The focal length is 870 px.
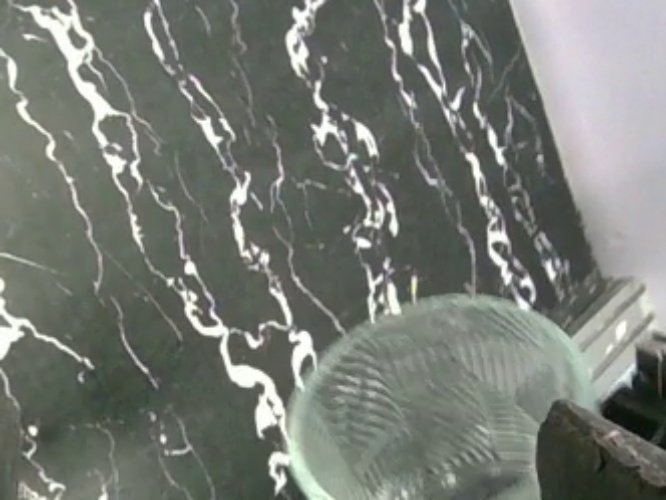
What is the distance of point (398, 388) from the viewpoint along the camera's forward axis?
213 mm

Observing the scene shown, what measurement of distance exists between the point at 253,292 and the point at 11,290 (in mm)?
147

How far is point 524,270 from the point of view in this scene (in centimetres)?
69.8

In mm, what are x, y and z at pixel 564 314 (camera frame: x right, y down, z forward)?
(193, 55, 733)

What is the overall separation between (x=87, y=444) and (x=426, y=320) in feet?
0.879

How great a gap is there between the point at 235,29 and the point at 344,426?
36.3 centimetres

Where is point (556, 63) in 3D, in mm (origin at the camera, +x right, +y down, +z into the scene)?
(186, -155, 747)

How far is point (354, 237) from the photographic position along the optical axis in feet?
1.860

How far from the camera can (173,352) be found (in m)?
0.462

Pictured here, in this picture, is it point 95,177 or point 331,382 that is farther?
point 95,177

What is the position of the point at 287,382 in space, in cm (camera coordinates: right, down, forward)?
(-2.7, 8.0, 51.5)

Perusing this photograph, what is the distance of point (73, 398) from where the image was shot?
1.371 ft

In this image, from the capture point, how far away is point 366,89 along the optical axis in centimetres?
59.0

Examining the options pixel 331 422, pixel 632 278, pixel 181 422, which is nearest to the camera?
pixel 331 422

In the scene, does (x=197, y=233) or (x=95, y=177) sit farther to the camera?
(x=197, y=233)

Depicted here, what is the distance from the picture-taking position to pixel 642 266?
31.34 inches

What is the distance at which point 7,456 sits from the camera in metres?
0.138

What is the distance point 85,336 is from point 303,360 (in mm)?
147

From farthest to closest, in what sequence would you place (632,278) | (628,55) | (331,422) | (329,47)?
(632,278)
(628,55)
(329,47)
(331,422)

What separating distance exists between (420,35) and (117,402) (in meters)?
0.351

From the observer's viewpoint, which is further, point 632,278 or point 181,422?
point 632,278

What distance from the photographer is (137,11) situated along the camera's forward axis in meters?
0.471

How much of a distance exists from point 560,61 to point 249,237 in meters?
0.371
